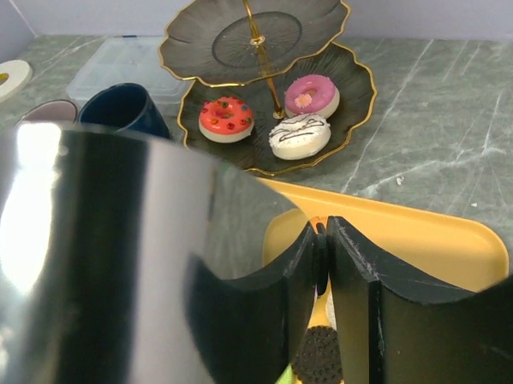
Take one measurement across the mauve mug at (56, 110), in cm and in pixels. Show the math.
Real size ≈ 6.2 cm
Edge pixels: (29, 111), (77, 110)
Size in pixels = √((77 − 29)² + (111 − 110)²) = 48 px
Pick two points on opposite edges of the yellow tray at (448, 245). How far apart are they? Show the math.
Real size ≈ 21.7 cm
Edge pixels: (293, 184), (508, 270)
Size in pixels = √((508 − 293)² + (270 − 184)²) = 232 px
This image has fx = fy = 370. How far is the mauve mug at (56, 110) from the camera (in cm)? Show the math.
Depth = focal length × real size / size in pixels = 370 × 6.2 / 48 = 47.8 cm
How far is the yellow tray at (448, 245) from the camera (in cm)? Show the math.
Depth = focal length × real size / size in pixels = 370 × 21.7 / 232 = 34.6 cm
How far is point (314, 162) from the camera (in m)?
0.400
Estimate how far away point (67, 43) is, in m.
0.739
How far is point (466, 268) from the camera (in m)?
0.334
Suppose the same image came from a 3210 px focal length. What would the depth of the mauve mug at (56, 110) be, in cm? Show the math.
Depth = focal length × real size / size in pixels = 3210 × 6.2 / 48 = 414.6 cm
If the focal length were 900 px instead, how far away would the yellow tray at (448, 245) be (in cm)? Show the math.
Depth = focal length × real size / size in pixels = 900 × 21.7 / 232 = 84.2 cm
